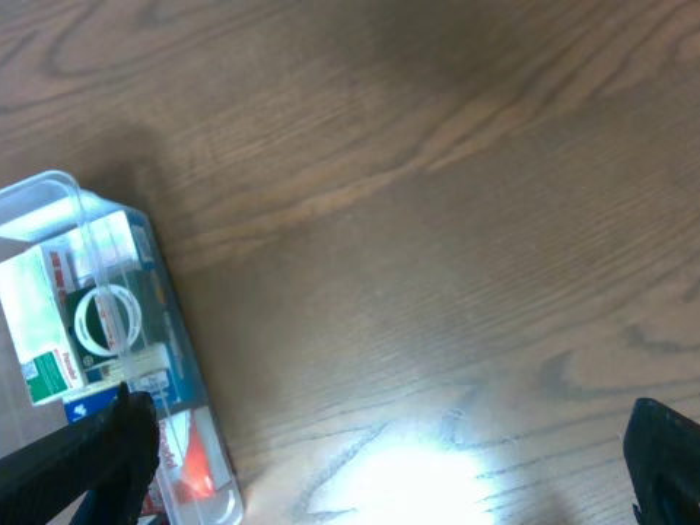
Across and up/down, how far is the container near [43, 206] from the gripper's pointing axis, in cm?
left by 27.5, then down by 4.3
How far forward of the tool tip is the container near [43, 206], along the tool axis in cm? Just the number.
27.8
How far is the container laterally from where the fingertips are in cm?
left by 27.5
